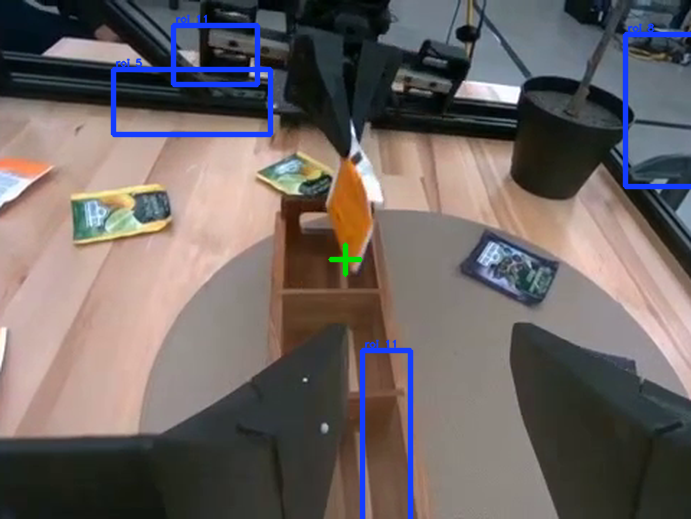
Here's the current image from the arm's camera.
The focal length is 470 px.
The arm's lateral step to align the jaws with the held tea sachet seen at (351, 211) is 4 cm left.
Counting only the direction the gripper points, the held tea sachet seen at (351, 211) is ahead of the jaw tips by 18 cm.
